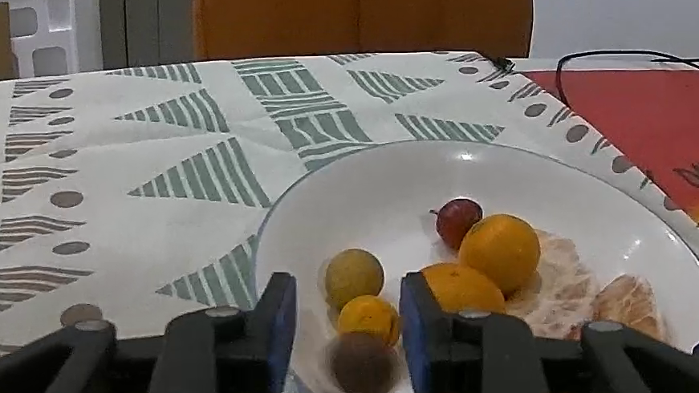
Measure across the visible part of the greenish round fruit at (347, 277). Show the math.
Actual span: about 2.6 cm
Edges: (324, 287), (380, 264)
Span in the image = sqrt((380 - 324)^2 + (287 - 264)^2) = 61 px
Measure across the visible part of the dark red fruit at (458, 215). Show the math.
Actual span: about 2.4 cm
Edges: (441, 238), (470, 200)
Span in the image = sqrt((470 - 441)^2 + (238 - 200)^2) = 48 px
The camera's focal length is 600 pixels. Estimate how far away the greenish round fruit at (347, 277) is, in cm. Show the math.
Depth = focal length * actual span / span in the image = 600 * 2.6 / 61 = 25.6 cm
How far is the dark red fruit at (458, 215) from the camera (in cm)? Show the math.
Depth = focal length * actual span / span in the image = 600 * 2.4 / 48 = 30.0 cm
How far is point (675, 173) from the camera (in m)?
0.408
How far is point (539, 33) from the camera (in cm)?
123.6
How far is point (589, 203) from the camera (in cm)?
29.9
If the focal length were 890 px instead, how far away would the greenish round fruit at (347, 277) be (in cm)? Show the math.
Depth = focal length * actual span / span in the image = 890 * 2.6 / 61 = 37.9 cm
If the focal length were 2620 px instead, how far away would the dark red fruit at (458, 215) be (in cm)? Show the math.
Depth = focal length * actual span / span in the image = 2620 * 2.4 / 48 = 131.0 cm
